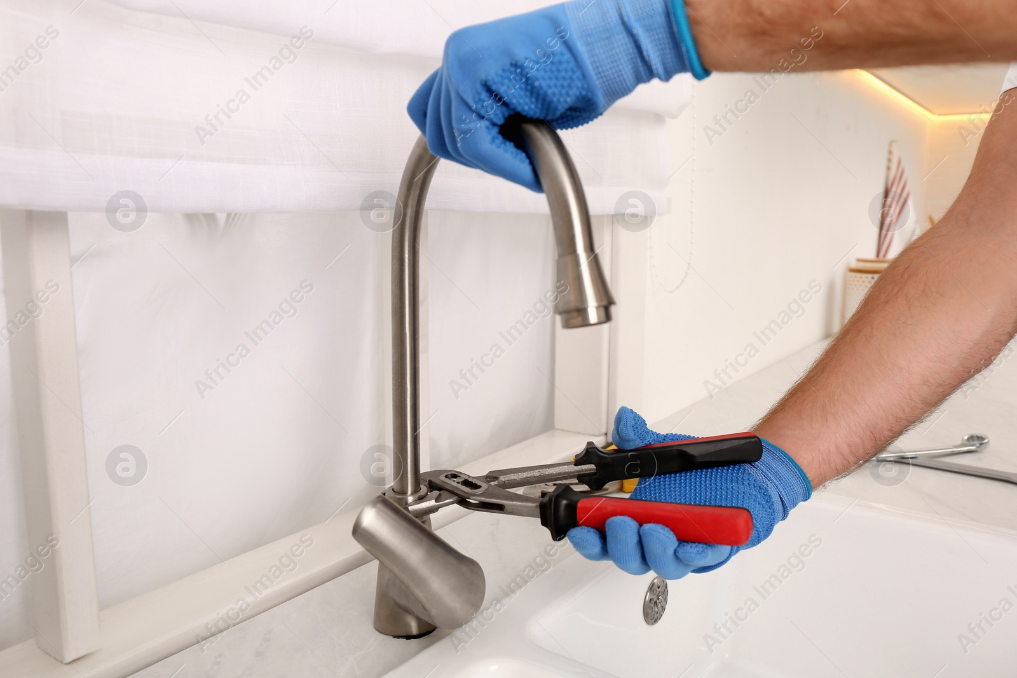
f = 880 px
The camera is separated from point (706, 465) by 651 millimetres.
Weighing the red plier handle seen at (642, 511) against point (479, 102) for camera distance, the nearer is point (479, 102).
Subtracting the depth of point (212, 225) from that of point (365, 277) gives 129 millimetres.
